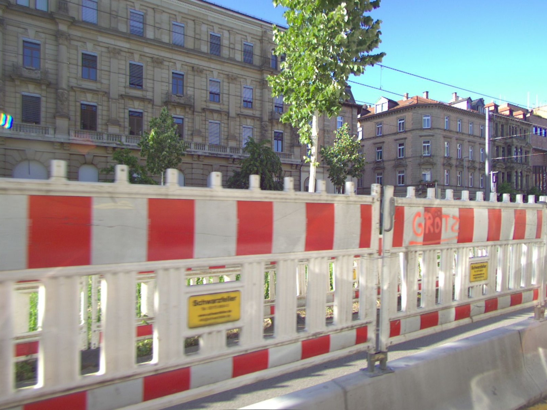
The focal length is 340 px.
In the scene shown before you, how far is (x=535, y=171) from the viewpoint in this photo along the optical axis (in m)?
61.3

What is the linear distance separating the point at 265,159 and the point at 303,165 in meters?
9.18

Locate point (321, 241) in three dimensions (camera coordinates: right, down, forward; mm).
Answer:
(262, 194, 1873)

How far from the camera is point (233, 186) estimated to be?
2664 cm

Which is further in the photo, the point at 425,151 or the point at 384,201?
the point at 384,201

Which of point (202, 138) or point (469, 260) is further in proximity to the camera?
point (202, 138)

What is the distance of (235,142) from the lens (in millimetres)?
31247

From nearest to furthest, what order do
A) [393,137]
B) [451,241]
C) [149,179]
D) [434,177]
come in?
[451,241]
[149,179]
[434,177]
[393,137]

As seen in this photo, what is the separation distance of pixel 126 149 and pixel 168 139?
1073 centimetres

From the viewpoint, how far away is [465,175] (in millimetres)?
50825

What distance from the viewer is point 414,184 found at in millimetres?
47370

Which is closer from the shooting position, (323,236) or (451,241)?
(323,236)

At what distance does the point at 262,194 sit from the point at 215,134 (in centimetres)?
774

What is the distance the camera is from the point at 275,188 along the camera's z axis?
1037 inches

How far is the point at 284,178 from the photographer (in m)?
34.1

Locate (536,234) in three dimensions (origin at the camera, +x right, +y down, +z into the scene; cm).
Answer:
(239, 26, 315)

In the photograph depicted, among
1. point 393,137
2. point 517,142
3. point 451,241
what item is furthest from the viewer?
point 517,142

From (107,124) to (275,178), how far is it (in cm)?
1369

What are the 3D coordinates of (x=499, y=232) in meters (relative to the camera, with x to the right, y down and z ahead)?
(1.94, 0.23, 2.96)

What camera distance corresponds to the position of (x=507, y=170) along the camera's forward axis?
55.9 meters

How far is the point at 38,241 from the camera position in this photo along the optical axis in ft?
34.7

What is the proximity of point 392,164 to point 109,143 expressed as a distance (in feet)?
127

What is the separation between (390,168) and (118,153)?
3931 centimetres
